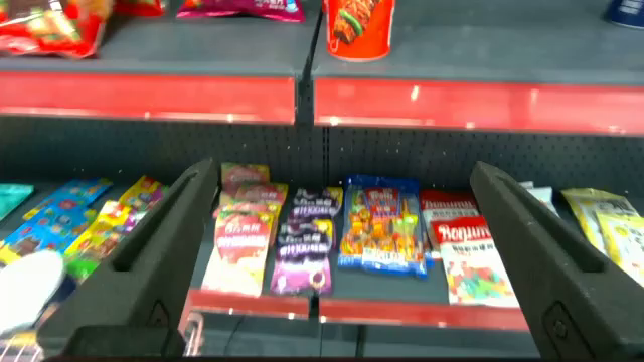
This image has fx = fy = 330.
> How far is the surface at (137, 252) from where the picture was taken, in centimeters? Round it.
Approximately 8 centimeters.
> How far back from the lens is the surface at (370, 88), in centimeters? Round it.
It's roughly 28 centimeters from the lens.
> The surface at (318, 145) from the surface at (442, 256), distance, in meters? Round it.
Best guess: 0.34 meters.
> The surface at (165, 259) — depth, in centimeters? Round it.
Around 8 centimeters.
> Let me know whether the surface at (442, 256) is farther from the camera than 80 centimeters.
Nope.
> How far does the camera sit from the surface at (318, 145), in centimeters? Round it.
71 centimeters or so.
